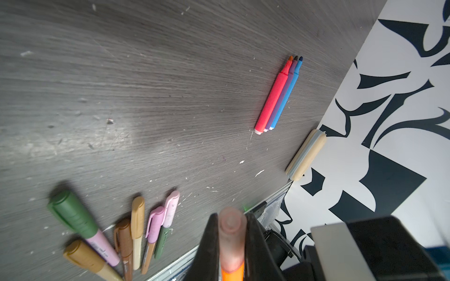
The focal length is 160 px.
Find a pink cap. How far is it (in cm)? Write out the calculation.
Pixel: (172, 199)
Edges: (164, 227), (175, 190)
Size in pixels = sqrt((175 - 164)**2 + (227 - 190)**2) = 39 px
Physical size ~ 5.6 cm
Depth = focal length * physical size / size in pixels = 160 * 5.6 / 39 = 23.0 cm
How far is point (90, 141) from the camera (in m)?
0.125
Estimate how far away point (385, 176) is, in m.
0.488
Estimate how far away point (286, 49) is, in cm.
23.2
